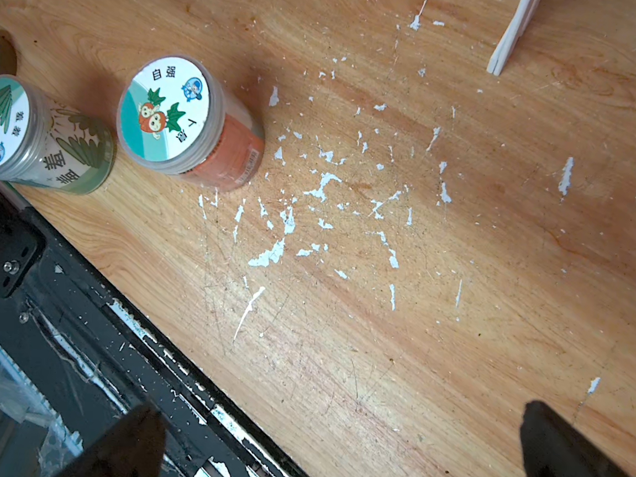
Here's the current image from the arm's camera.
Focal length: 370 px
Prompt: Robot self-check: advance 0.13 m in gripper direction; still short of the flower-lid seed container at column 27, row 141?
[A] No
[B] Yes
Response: B

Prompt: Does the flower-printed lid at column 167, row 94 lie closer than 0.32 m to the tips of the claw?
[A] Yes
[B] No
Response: A

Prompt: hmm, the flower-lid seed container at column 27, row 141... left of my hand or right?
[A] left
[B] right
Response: A

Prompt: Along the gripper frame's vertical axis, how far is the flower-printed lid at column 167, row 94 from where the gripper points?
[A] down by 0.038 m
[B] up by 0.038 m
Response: B

